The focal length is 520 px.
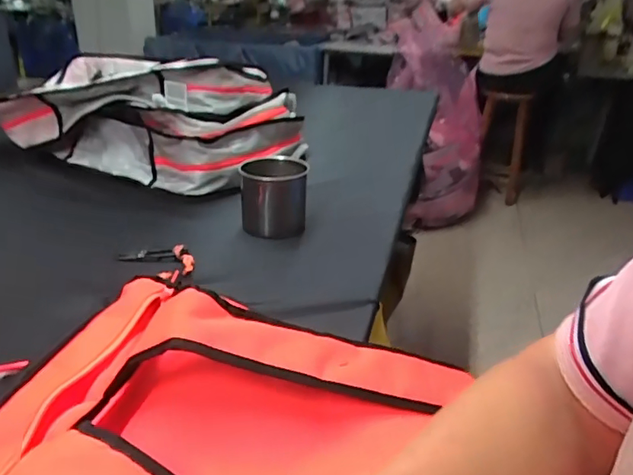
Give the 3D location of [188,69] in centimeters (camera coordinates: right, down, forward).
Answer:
(-22.6, -29.5, 91.0)

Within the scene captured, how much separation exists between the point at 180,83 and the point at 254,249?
1.102 ft

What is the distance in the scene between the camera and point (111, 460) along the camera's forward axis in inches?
12.12

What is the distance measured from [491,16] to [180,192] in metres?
2.173

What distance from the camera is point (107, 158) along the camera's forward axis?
0.939 meters

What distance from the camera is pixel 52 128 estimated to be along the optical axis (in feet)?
3.163

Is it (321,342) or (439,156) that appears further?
(439,156)

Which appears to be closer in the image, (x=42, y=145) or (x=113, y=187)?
(x=113, y=187)

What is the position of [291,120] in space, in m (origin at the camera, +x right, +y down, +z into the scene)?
(-0.052, -0.234, 1.049)

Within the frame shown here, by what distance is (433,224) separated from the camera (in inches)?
100.05

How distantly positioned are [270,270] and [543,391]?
0.479 m

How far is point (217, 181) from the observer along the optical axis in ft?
2.850

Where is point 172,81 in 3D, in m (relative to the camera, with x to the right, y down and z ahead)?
(-0.242, -0.261, 0.866)

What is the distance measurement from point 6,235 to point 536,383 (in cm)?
84.3

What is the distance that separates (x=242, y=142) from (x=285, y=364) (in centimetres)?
59.0

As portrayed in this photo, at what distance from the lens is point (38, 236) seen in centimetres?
83.5

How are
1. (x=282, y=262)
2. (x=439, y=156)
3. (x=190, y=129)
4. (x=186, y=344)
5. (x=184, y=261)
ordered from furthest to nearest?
(x=439, y=156), (x=190, y=129), (x=282, y=262), (x=184, y=261), (x=186, y=344)

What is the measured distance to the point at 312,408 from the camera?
401 mm

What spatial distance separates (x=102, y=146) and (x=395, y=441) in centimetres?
81.6

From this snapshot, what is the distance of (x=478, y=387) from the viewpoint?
32.9 centimetres

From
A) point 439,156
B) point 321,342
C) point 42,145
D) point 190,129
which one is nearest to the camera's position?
point 321,342

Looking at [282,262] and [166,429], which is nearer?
[166,429]

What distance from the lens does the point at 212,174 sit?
855 mm
